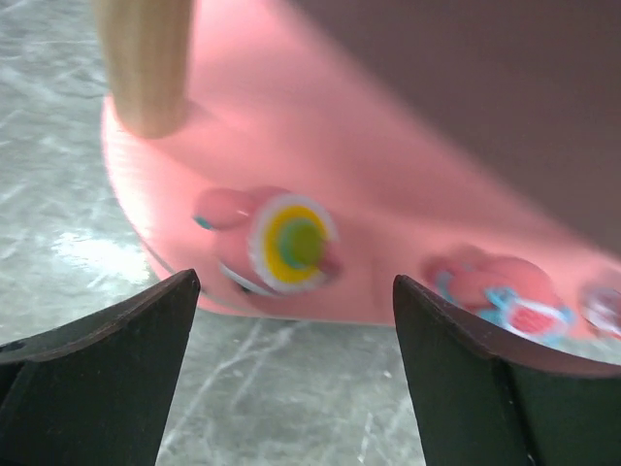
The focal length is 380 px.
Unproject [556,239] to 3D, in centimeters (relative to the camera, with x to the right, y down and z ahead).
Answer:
(16.5, 0.3, 25.0)

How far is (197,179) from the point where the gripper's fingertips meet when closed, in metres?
0.068

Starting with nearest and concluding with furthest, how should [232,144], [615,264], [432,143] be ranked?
[232,144] → [432,143] → [615,264]

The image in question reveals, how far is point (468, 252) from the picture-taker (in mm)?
222

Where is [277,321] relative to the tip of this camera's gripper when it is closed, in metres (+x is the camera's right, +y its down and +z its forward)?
(-0.025, 0.066, 0.222)

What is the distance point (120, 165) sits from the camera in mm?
164

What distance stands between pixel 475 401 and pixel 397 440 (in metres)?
0.368

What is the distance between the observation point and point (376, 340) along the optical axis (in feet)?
1.327

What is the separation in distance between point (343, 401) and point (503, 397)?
0.345m

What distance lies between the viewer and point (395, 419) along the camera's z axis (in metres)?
0.394

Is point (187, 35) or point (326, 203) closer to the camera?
point (187, 35)

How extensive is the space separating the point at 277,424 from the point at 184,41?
13.12 inches

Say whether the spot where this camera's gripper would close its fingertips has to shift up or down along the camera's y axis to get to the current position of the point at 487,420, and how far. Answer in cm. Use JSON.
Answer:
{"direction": "down", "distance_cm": 1.6}

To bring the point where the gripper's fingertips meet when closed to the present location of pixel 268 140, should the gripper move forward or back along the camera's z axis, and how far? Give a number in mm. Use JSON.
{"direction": "forward", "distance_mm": 41}

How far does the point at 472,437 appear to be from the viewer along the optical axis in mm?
76

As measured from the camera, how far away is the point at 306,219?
12.8 centimetres

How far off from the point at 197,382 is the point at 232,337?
0.158 feet

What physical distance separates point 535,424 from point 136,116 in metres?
0.163

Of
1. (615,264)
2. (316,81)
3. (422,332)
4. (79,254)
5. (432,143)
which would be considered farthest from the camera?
(79,254)

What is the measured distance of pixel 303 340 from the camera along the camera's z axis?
0.377 metres

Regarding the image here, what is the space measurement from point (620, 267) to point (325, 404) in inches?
10.68

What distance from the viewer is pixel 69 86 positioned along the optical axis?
13.62 inches

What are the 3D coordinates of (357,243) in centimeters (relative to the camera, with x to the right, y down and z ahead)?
(2.5, 0.4, 19.7)

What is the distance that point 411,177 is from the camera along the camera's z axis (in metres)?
0.218

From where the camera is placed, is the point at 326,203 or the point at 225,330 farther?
the point at 225,330

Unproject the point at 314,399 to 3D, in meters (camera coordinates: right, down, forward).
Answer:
(0.006, 0.160, 0.369)

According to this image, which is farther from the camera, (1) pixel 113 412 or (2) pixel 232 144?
(2) pixel 232 144
